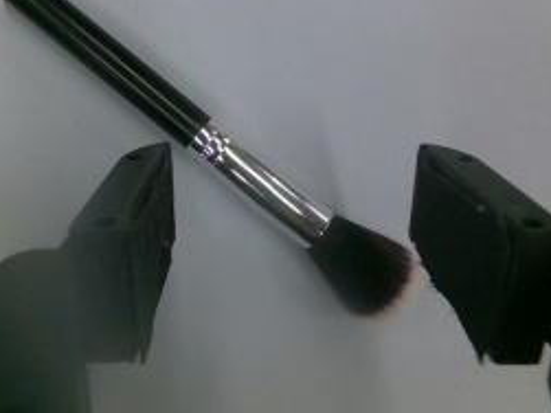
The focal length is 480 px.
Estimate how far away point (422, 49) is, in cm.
15.5
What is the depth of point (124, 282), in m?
0.069
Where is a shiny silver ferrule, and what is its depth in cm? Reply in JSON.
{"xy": [299, 211], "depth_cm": 14.4}
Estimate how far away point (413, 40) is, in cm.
15.5
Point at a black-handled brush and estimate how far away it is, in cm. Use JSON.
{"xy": [363, 262], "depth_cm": 13.9}
